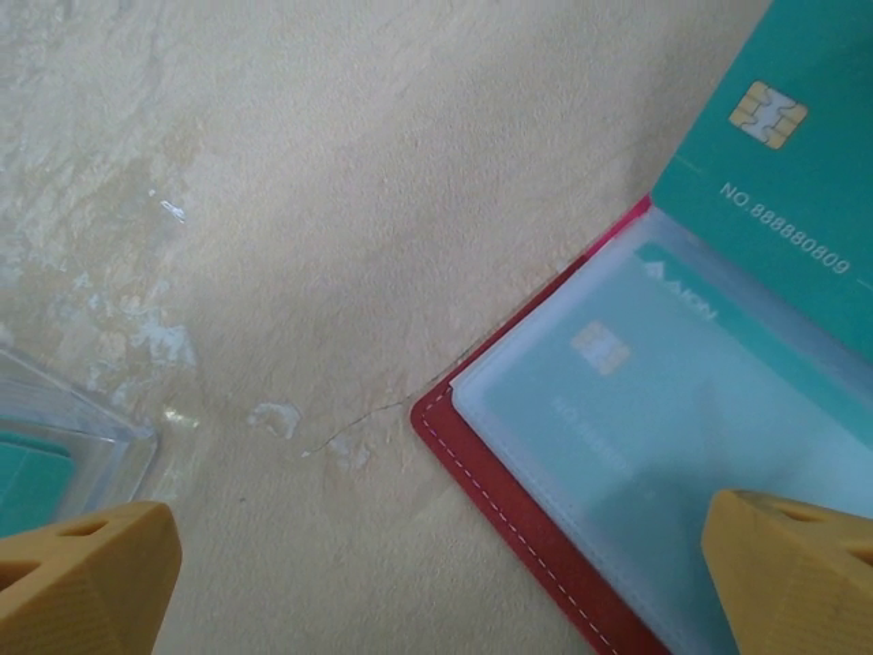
- does the gripper's pointing line pass within 0.8 inches of the blue credit card at <641, 396>
Reply YES or NO.
= NO
